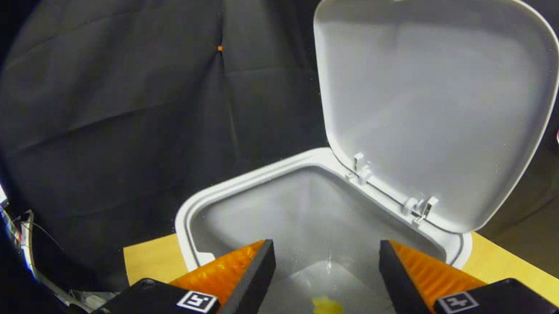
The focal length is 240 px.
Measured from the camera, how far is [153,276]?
423mm

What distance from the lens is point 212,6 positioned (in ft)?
1.75

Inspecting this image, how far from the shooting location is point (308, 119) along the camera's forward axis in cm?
67.1

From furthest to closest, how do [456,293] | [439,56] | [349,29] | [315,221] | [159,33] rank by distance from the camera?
1. [159,33]
2. [315,221]
3. [349,29]
4. [439,56]
5. [456,293]

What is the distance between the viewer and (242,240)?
280mm

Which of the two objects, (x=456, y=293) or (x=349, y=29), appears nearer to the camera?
(x=456, y=293)

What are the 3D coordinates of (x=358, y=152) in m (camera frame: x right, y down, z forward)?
(0.082, -0.005, 0.231)

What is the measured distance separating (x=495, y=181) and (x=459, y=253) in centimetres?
7.1

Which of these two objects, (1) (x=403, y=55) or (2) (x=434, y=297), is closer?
(2) (x=434, y=297)

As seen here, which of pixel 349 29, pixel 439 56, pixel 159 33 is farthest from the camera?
pixel 159 33

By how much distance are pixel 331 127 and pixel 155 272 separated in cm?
53.6

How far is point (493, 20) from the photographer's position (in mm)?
57

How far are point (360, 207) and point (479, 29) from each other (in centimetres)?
22.3

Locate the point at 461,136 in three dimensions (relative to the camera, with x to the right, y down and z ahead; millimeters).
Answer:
(114, -14, 113)

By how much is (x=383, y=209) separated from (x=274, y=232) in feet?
0.52

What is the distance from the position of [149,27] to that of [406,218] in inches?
33.84

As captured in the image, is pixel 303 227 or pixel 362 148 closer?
pixel 362 148

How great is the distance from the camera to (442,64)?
0.10 metres

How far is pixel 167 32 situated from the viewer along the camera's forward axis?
56.5 cm

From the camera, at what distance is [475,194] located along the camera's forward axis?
11.5cm

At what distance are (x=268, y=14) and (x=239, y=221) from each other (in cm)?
60.6

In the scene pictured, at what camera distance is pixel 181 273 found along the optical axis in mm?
432

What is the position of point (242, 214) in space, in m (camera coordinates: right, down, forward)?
(-0.044, 0.074, 0.258)
